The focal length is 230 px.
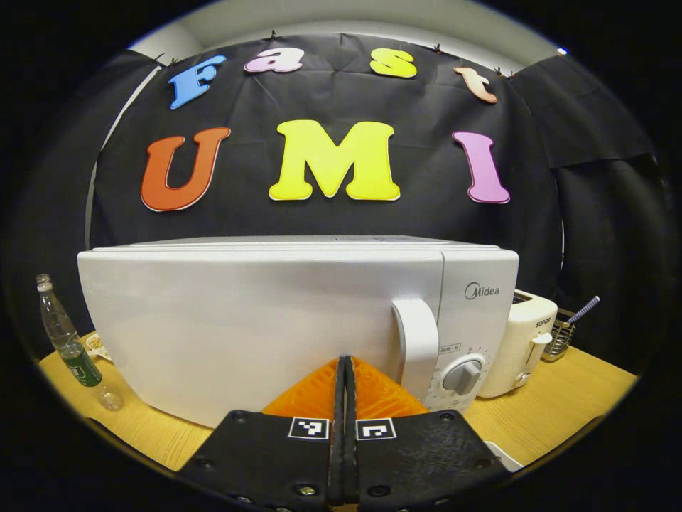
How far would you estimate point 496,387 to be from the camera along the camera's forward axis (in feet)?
0.66

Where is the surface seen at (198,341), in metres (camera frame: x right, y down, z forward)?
(-0.098, 0.065, 0.122)

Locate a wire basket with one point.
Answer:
(559,336)

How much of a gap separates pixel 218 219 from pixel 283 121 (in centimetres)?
38.0

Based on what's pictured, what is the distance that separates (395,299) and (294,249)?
66mm

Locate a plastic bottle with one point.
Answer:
(69, 341)

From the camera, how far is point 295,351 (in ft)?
0.42

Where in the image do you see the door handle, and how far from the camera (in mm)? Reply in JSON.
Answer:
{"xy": [417, 341], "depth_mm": 109}

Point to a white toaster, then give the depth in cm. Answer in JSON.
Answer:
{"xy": [523, 341], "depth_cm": 18.4}

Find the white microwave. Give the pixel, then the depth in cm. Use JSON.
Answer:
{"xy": [267, 320], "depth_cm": 12.4}

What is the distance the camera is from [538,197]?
0.58m

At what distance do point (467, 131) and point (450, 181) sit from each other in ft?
0.85

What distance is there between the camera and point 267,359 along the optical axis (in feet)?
0.42

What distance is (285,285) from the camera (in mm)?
123

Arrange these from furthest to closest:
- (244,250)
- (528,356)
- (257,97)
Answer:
(257,97) > (528,356) > (244,250)

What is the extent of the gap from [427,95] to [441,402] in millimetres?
943

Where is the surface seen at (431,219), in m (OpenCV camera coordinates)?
(0.247, -0.114, 0.579)

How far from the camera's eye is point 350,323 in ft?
0.42

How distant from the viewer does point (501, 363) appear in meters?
0.20

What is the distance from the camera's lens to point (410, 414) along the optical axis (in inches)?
2.85

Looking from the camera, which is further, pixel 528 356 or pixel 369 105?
pixel 369 105

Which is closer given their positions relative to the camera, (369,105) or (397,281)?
(397,281)
